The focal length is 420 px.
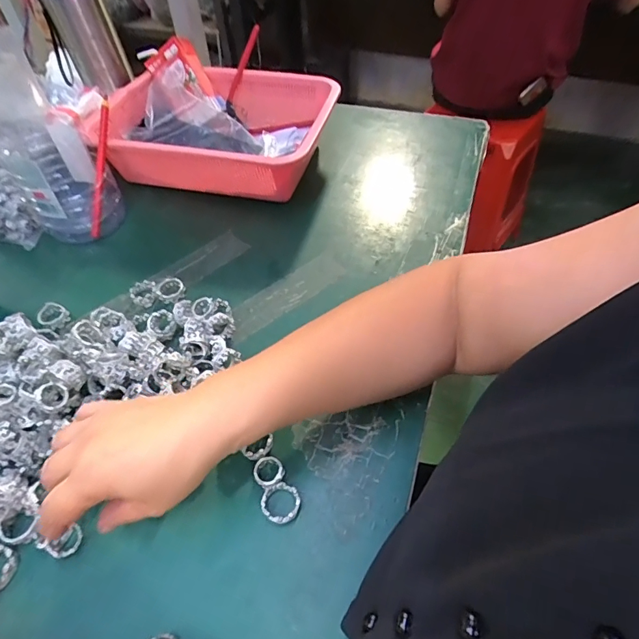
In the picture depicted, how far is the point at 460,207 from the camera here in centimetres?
52.6

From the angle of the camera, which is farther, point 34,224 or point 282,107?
point 282,107

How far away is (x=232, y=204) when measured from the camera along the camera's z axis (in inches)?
21.66

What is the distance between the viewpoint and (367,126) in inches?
25.96

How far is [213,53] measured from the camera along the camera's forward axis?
154.7 centimetres

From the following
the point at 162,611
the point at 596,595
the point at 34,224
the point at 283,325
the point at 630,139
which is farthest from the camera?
the point at 630,139

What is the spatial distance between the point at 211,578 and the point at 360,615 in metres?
0.109

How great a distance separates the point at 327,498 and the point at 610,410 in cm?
20.8

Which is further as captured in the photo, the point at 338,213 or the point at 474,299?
the point at 338,213

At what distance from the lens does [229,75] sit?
1.999 ft

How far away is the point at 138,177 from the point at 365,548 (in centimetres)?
50.2

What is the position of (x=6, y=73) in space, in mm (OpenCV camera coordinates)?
(-551, -433, 746)

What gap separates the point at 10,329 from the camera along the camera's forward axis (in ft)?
1.156

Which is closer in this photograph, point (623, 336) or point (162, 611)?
point (623, 336)

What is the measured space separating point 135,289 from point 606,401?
1.387 ft

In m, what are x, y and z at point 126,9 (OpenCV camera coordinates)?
(-0.693, -1.114, 1.521)

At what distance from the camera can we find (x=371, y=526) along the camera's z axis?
302mm

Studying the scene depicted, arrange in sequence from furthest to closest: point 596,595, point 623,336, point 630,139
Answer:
1. point 630,139
2. point 623,336
3. point 596,595

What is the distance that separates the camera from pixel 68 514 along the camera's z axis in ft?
0.812

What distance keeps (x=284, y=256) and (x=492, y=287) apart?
26.6 cm

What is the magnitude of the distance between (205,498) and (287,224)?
1.070ft

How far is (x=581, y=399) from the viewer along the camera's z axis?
7.55 inches

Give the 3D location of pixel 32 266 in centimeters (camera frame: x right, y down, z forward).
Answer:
(-33.9, -6.3, 50.0)
